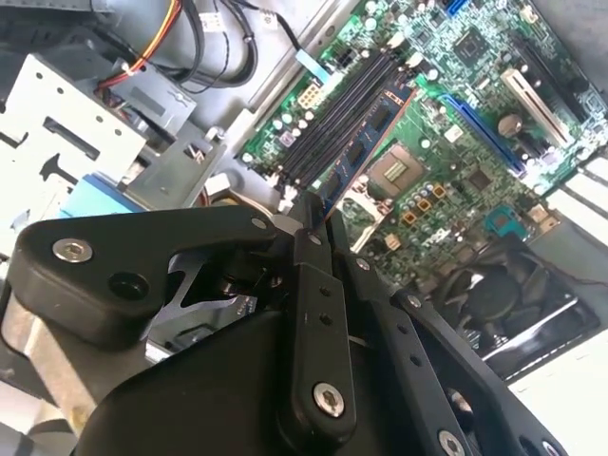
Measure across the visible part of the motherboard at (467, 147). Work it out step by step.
Actual span ≈ 25.1 cm
Edge pixels: (334, 39), (558, 221)
Span in the image = sqrt((558 - 334)^2 + (221 - 39)^2) = 289 px
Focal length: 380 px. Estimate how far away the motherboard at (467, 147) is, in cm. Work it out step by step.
Depth = focal length * actual span / span in the image = 380 * 25.1 / 289 = 33.0 cm
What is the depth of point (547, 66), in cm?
30.0
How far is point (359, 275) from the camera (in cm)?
11.3
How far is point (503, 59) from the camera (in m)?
0.298
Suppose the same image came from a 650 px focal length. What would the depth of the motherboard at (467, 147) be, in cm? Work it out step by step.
Depth = focal length * actual span / span in the image = 650 * 25.1 / 289 = 56.5 cm
